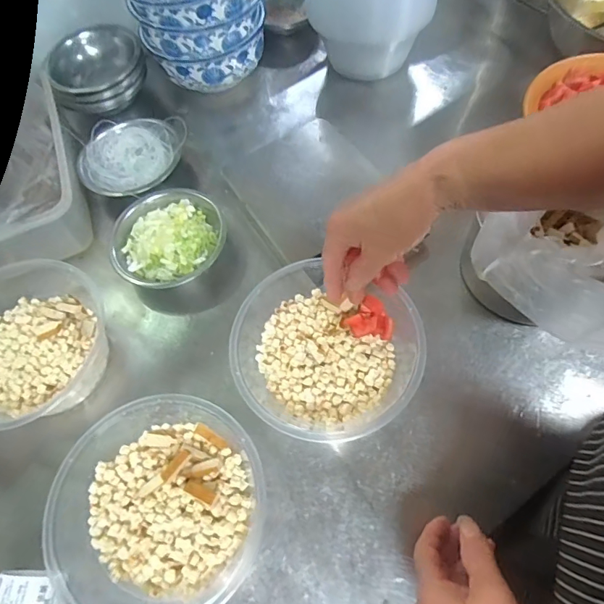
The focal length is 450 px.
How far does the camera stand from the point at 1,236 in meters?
0.469

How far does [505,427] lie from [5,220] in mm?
543

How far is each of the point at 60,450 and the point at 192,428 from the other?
0.172 metres

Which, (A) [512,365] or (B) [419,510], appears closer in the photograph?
(B) [419,510]

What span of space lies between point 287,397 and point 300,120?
15.34 inches

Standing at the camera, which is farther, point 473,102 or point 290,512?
point 473,102

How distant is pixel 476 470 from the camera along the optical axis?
1.327ft

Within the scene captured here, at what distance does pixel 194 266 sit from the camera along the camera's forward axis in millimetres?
496

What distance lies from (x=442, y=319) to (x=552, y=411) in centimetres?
13.4

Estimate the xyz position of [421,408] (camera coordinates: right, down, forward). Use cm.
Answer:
(11.6, 10.3, 43.3)

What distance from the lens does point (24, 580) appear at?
1.160ft

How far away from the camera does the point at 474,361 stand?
1.476 feet

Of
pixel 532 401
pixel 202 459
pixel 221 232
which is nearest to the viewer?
pixel 202 459

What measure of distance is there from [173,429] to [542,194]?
34.8cm

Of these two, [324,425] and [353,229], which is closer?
[353,229]

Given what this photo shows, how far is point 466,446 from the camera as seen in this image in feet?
1.360

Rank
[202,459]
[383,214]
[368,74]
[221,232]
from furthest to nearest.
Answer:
[368,74] → [221,232] → [202,459] → [383,214]

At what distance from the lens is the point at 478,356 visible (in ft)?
1.482

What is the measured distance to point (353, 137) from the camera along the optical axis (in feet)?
1.914

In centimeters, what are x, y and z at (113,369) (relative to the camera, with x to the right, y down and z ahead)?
(-20.6, 7.4, 48.7)

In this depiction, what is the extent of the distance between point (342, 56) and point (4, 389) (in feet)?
1.890

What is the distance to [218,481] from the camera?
37.7 centimetres

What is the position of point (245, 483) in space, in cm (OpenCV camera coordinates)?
(-4.8, 15.4, 37.8)
